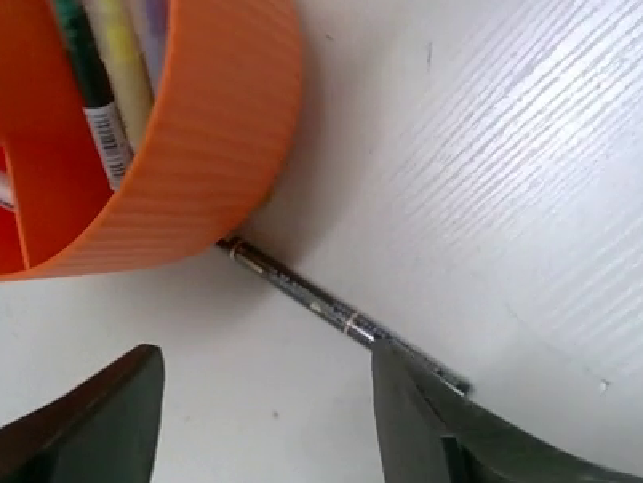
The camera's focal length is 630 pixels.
Given 480 millimetres, is the point at (635, 43) nearer the camera than that? (Y/N) Y
How much distance separates the camera from the point at (395, 144)? Use a full sentence. The distance from the camera to the point at (395, 144) is 232 millimetres.
What's the range from the camera to the point at (523, 397)? Use a full sentence. The point at (523, 397) has a depth from the camera of 211 millimetres.
Compute the depth of the point at (69, 403) in camera coordinates. Tell me briefly. The camera depth at the point at (69, 403) is 101 millimetres.
Which is closest to the camera between the point at (64, 323) and the point at (347, 402)? Use a full sentence. Of the point at (347, 402) and the point at (64, 323), the one nearer the lens is the point at (347, 402).
What's the camera's distance to the point at (560, 319)? Tell me briefly. The point at (560, 319) is at a depth of 207 millimetres.
